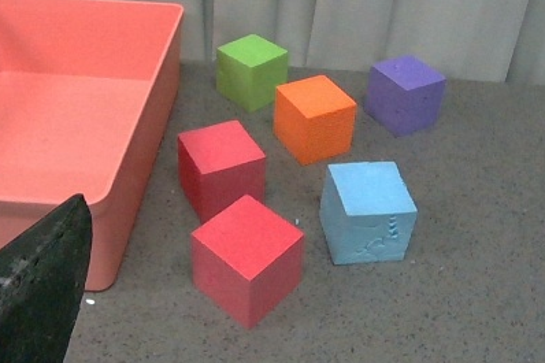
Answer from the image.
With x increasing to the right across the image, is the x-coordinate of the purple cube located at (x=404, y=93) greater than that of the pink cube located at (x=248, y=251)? yes
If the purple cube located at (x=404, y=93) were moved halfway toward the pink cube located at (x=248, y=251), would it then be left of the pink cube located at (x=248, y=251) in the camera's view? no
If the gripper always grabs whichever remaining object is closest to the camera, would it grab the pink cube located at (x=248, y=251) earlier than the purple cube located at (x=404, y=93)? yes
